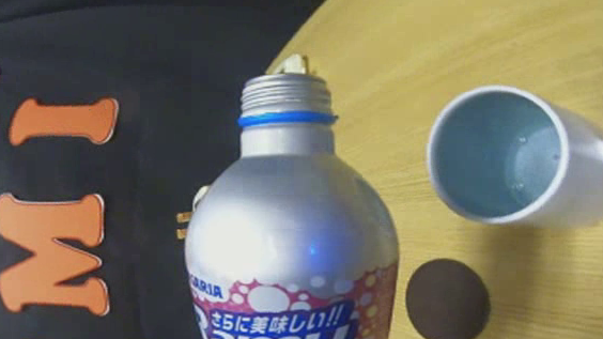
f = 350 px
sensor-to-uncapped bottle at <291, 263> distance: 77 mm
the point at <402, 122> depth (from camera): 295 mm
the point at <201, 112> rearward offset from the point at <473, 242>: 455 mm
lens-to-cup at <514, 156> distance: 180 mm
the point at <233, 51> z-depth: 694 mm
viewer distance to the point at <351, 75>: 367 mm
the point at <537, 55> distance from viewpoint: 184 mm
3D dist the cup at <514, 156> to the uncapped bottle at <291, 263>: 168 mm
